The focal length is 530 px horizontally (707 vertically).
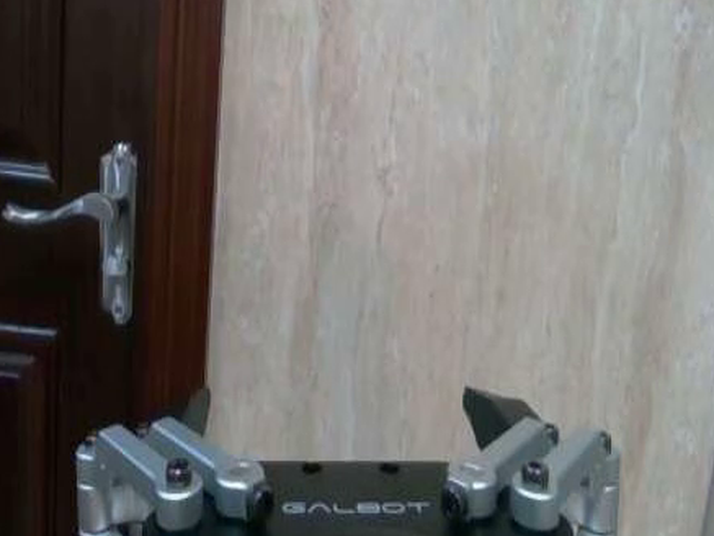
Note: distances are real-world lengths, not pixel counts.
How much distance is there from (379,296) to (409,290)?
0.093ft

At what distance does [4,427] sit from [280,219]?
40.9cm

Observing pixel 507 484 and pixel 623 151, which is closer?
pixel 507 484

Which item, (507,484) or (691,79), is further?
(691,79)

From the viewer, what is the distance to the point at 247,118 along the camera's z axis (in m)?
0.467

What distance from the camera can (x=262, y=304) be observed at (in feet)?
1.636

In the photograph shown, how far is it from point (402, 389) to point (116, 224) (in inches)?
13.15

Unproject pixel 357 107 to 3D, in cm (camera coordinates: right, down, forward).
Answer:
(-0.1, -11.0, 47.5)

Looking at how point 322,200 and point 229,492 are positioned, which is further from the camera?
point 322,200

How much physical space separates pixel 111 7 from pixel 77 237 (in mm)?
196

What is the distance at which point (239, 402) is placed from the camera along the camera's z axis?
0.513 metres

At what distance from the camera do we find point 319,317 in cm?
50.6

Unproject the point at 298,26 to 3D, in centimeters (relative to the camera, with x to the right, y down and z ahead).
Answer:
(-5.3, -16.2, 45.8)

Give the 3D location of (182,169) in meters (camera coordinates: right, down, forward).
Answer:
(-0.155, -0.066, 0.451)

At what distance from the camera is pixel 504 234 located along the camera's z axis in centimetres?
51.0

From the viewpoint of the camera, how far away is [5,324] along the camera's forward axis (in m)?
0.580

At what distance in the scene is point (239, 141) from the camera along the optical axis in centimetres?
47.0

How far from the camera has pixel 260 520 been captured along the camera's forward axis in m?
0.122

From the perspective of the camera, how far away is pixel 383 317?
0.512 m

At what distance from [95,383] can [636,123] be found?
23.97 inches

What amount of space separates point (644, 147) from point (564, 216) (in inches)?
3.41
